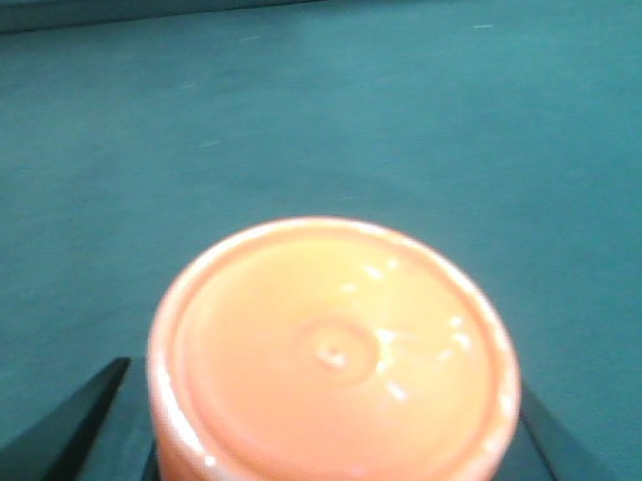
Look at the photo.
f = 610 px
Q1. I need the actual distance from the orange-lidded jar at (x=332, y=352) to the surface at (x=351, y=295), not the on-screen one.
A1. ~1 cm

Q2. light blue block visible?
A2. no

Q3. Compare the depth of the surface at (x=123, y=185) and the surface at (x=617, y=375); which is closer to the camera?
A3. That's the surface at (x=617, y=375).

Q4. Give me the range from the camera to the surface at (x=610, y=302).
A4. About 52 cm.

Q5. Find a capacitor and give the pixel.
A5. I can't find the capacitor in this picture.

